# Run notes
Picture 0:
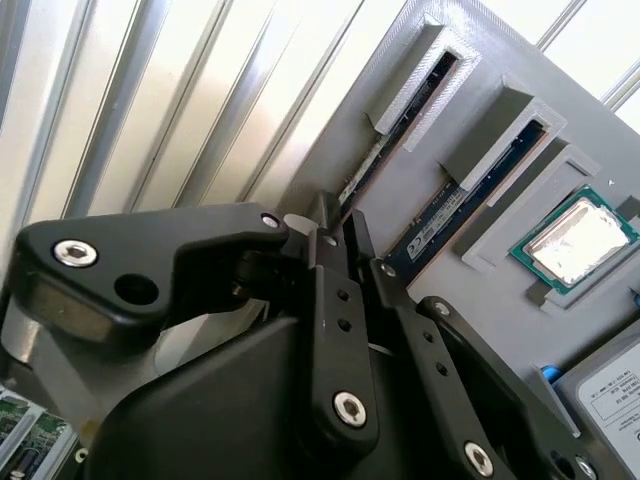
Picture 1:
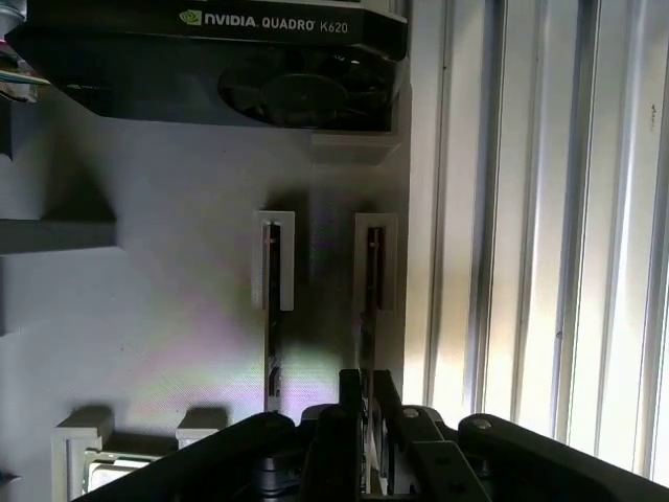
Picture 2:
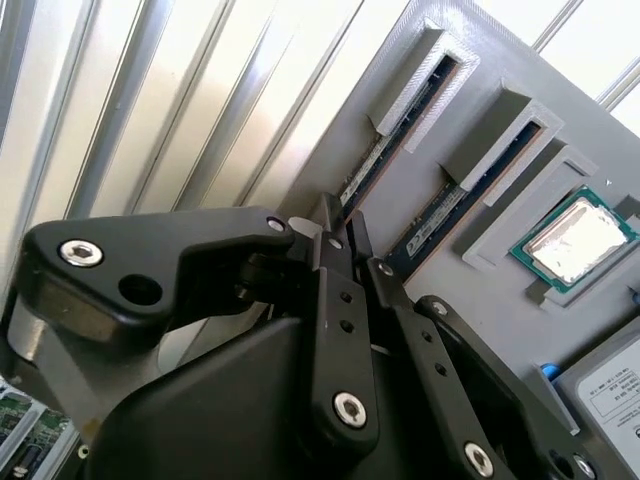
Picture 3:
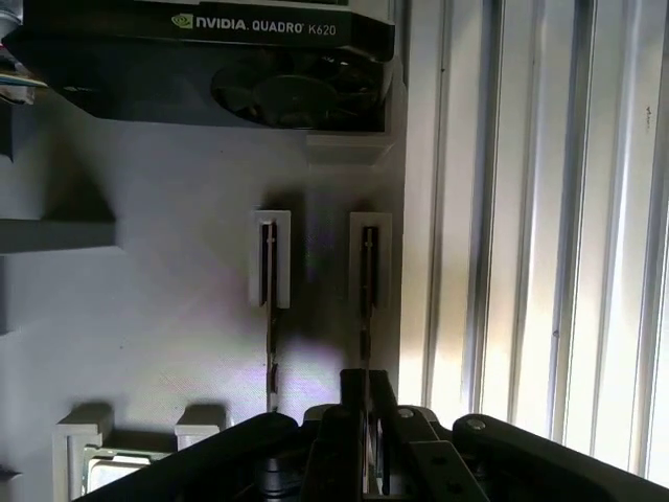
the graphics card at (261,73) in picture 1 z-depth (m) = 0.105
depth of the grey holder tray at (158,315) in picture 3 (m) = 0.169
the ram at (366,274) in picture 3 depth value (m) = 0.166
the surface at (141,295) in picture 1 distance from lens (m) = 0.166
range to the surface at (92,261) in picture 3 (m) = 0.166
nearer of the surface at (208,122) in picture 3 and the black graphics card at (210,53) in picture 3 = black graphics card at (210,53) in picture 3
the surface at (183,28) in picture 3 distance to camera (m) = 0.091
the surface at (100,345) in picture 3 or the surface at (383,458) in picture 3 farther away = surface at (100,345) in picture 3
